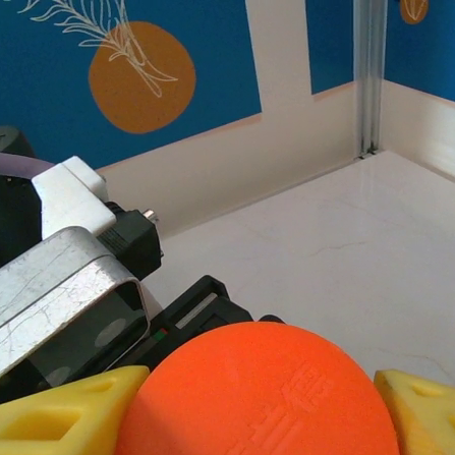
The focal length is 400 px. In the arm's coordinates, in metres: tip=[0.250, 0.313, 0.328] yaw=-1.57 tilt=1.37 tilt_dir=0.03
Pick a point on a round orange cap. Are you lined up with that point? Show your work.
Round orange cap: at (254, 408)
Where the gripper would land if lowered straight down: (263, 387)
Error right in the picture: about 0.001 m
Error up in the picture: about -0.016 m
Picture right, in the arm's axes = (cos(yaw), sin(yaw)) = (cos(-1.57), sin(-1.57)) = (0.001, -1.000)
Picture up, in the arm's axes = (-sin(yaw), cos(yaw)) = (1.000, 0.001)
Move = error right * picture right + error up * picture up = 0.001 * (0.001, -1.000) + (-0.016) * (1.000, 0.001) = (-0.016, -0.001) m
Goal = tip + move = (0.250, 0.313) + (-0.016, -0.001) = (0.234, 0.312) m
Length of the move = sqrt((-0.016)^2 + (-0.001)^2) = 0.016 m
Lined up (within 0.02 m)? 0.016 < 0.02, so yes
